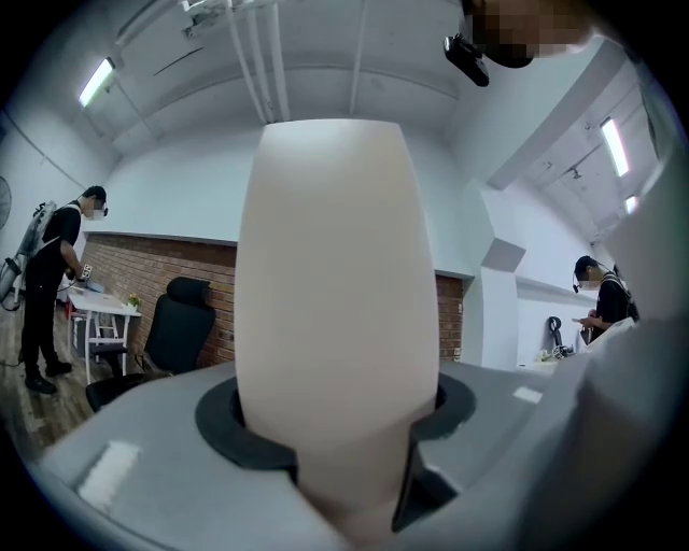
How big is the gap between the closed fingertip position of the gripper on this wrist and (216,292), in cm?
118.4

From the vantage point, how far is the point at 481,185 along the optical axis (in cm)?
93.1

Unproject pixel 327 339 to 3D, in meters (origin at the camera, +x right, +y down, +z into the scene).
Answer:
(-0.006, 0.026, 0.060)

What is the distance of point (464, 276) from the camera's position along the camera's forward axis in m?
0.971

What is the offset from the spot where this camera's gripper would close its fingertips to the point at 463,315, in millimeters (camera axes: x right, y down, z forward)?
(864, 254, 891)

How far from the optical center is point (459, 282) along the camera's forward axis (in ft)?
3.520

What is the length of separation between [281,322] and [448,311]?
1.241 m

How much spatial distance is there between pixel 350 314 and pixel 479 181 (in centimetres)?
158.8

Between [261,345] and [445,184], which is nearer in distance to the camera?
[261,345]

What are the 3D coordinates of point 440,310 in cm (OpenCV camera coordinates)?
(67.3, 25.5, 100.7)

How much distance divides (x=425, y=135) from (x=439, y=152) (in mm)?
316

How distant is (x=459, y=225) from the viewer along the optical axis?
1053mm

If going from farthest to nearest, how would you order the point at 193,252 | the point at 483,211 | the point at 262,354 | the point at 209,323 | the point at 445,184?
the point at 445,184
the point at 193,252
the point at 483,211
the point at 209,323
the point at 262,354

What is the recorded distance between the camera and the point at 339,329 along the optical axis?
0.198 ft

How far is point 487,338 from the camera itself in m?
0.785

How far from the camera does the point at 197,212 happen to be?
0.920 m

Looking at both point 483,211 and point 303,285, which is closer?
point 303,285

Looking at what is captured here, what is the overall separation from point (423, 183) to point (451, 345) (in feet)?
4.079

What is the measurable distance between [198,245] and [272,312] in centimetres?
145.1

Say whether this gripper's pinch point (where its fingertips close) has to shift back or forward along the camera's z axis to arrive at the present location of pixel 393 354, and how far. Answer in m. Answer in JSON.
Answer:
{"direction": "back", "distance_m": 0.050}

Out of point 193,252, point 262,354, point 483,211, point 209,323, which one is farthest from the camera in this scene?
point 193,252

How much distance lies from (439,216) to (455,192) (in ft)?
1.334

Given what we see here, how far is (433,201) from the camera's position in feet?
3.551

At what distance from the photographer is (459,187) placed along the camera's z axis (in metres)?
1.174

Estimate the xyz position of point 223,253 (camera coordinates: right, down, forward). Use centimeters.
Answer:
(-85.1, -14.4, 99.7)

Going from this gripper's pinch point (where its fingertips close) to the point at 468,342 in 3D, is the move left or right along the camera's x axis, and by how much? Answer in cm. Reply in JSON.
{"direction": "right", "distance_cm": 84.7}

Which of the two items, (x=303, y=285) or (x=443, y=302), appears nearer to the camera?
(x=303, y=285)
